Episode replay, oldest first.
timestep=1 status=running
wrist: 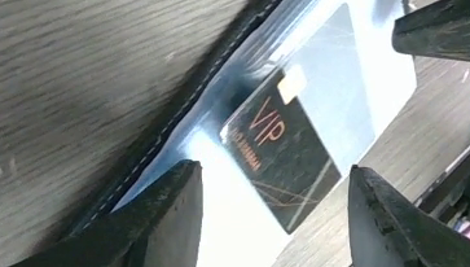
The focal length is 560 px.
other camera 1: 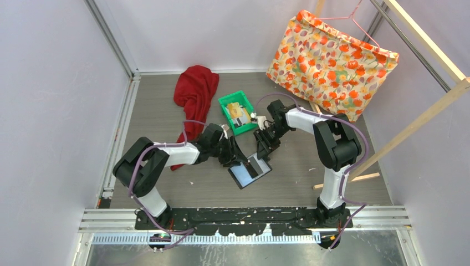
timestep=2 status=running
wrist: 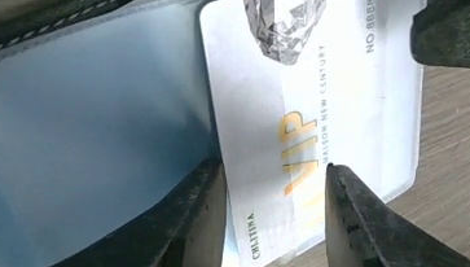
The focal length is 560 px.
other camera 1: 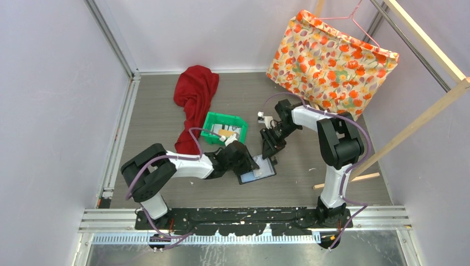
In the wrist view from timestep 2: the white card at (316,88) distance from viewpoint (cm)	14.7
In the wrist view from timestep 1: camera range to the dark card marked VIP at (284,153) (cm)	17.9
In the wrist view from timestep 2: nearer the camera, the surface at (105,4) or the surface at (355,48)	surface at (105,4)
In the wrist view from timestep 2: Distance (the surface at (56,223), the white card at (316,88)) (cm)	7.1
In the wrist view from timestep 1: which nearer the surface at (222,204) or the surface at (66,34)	surface at (66,34)
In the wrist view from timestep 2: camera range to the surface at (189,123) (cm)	13.2
